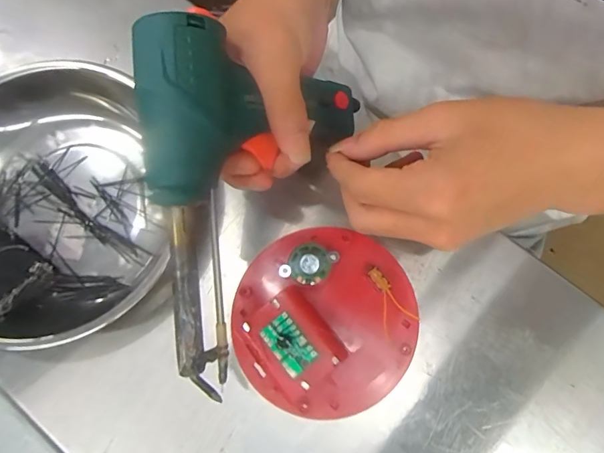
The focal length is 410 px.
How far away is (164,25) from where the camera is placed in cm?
19.1

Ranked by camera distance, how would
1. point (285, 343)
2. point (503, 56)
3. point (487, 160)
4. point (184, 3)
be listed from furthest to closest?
point (184, 3) → point (503, 56) → point (285, 343) → point (487, 160)

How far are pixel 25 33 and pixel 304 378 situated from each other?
0.357 meters

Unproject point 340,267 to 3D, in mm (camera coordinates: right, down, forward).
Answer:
(27, 28, 281)

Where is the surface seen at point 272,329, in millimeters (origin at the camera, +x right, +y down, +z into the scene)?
(-18, 65, 259)

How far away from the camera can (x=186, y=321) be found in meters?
0.204

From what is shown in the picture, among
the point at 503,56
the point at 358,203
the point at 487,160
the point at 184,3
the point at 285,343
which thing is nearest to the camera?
the point at 487,160

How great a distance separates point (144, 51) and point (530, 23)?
0.225 m

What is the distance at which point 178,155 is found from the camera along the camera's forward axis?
0.196 m

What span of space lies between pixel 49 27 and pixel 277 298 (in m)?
0.307

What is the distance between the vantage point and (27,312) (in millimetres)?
291

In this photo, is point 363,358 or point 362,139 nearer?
point 362,139

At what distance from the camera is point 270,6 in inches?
8.79

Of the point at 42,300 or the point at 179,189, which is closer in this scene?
the point at 179,189

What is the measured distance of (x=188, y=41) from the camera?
0.191 meters

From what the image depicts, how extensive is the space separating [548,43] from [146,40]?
9.35 inches

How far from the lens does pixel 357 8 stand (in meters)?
0.322

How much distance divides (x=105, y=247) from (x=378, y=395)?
0.708ft

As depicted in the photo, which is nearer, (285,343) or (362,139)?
(362,139)

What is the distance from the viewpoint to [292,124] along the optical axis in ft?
0.730

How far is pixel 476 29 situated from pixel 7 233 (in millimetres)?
368

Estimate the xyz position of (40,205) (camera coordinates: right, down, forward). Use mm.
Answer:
(-190, -15, 313)

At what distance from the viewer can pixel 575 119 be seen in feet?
0.627
